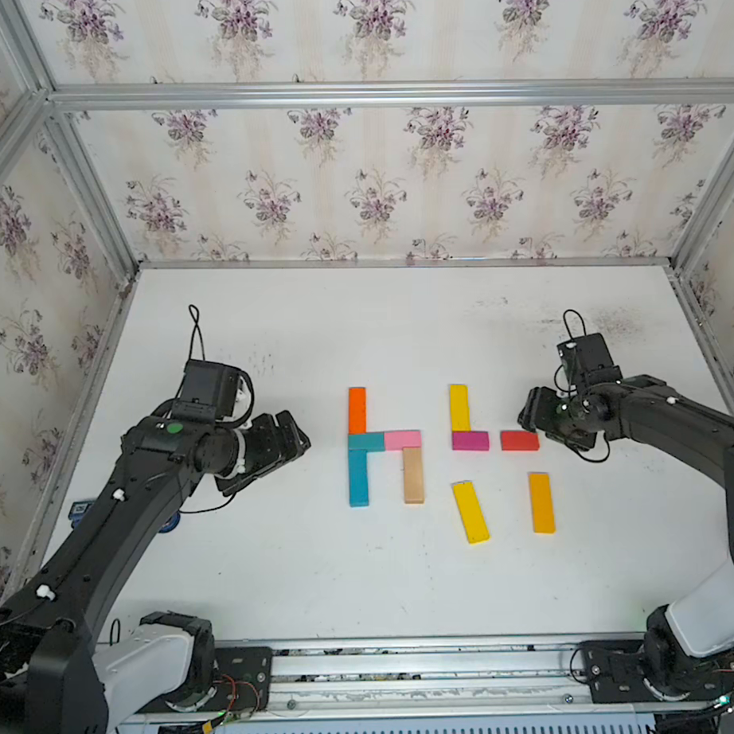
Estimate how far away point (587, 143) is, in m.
1.074
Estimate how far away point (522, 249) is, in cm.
126.0
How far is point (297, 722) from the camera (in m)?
0.726
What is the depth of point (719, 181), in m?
1.104
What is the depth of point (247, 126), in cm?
103.3
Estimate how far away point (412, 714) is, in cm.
73.2
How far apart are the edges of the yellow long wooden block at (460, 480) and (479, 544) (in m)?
0.095
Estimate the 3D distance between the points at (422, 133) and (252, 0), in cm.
34.9
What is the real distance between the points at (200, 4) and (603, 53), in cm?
63.9
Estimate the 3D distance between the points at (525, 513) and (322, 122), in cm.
73.9
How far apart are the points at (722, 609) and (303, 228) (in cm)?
93.9
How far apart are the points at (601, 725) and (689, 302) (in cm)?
83.1
